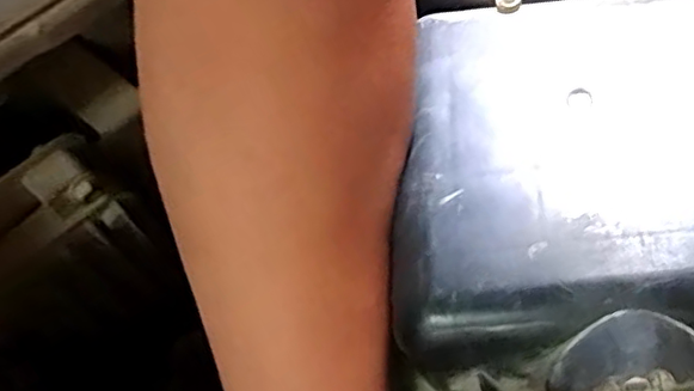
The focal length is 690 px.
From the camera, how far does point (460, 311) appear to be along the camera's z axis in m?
0.23

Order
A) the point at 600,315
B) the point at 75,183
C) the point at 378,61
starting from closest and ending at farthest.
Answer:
the point at 600,315 < the point at 378,61 < the point at 75,183

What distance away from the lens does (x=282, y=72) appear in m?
0.22

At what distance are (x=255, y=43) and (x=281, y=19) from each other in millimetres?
12

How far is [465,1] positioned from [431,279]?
0.12 meters

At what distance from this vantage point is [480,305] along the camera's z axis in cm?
22.5

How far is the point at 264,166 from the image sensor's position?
9.25 inches

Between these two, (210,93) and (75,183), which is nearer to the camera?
(210,93)

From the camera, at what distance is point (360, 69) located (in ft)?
0.76

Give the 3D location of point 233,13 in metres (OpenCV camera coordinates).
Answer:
(-0.032, -0.055, 0.222)

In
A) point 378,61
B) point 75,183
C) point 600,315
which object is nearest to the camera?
point 600,315

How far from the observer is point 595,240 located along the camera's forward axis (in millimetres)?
221

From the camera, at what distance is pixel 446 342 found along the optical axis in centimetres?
23.2

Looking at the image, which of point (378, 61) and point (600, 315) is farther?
point (378, 61)

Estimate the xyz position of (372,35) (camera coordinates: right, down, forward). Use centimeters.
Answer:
(0.9, -5.2, 23.0)

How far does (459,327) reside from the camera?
0.23m

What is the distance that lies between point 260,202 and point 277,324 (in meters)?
0.04

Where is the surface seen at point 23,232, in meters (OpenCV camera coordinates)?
(-0.119, 0.014, 0.306)

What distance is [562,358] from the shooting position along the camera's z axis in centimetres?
22.0

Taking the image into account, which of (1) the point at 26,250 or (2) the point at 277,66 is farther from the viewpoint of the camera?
(1) the point at 26,250

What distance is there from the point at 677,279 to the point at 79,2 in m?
0.23

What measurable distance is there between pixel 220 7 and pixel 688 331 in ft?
0.59

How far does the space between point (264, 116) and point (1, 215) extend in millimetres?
129
